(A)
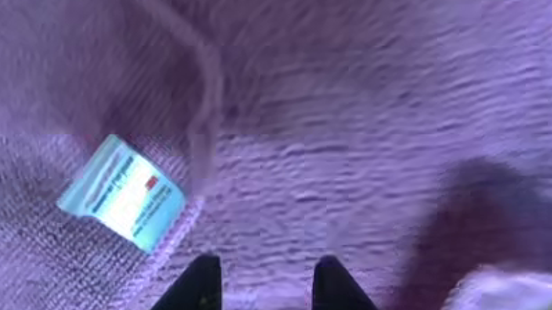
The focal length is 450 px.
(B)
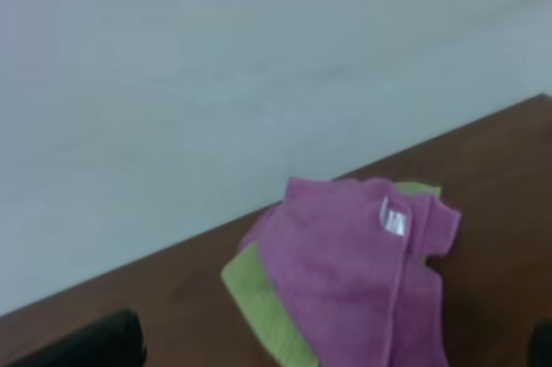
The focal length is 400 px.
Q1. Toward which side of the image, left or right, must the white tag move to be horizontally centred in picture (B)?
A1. left

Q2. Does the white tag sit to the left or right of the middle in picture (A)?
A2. left

